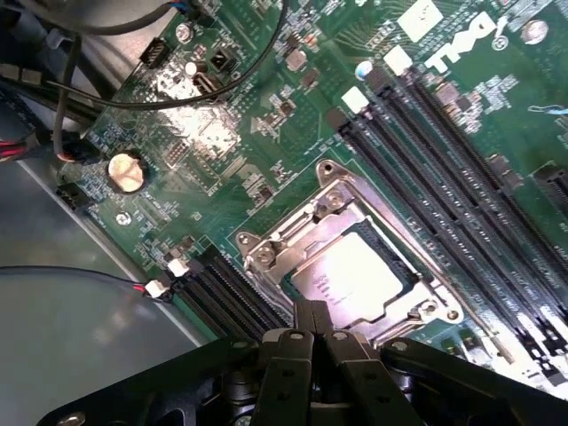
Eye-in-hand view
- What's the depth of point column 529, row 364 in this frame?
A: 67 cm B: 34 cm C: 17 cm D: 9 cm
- C
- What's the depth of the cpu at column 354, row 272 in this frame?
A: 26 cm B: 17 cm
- B
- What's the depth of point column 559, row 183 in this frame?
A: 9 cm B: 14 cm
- B
